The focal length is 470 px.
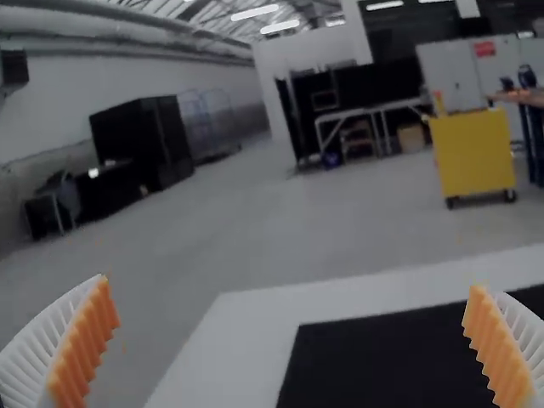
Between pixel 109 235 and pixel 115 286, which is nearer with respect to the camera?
pixel 115 286

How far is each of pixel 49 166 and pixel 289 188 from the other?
339.3cm

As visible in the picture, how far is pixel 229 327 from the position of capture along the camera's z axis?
3.309ft

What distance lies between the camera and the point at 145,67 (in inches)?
289.01

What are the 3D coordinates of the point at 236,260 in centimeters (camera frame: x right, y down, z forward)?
(-45.9, 39.1, 379.4)

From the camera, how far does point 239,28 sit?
863.5 centimetres

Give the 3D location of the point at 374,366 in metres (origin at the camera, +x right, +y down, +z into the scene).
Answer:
(0.135, 0.257, 0.736)

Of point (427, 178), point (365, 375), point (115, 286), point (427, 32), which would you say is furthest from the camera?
point (427, 32)

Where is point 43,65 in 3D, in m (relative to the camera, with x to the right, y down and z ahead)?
(-3.456, -2.042, 5.305)

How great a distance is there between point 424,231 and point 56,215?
16.251 feet

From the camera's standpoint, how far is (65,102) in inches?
229.99

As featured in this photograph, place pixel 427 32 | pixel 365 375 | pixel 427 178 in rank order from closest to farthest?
pixel 365 375, pixel 427 178, pixel 427 32

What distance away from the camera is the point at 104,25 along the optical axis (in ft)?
20.18

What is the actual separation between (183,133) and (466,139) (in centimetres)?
519.9

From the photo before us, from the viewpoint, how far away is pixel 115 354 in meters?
2.56

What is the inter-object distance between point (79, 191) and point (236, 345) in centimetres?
615.8

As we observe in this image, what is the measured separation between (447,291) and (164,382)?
623 millimetres

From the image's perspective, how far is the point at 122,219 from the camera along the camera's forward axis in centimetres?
629.0

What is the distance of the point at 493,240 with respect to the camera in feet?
9.79

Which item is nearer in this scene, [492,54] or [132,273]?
[132,273]

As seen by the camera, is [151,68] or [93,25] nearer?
[93,25]

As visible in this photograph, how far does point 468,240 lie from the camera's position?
3126 mm

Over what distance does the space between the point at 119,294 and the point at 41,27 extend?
393.2 cm
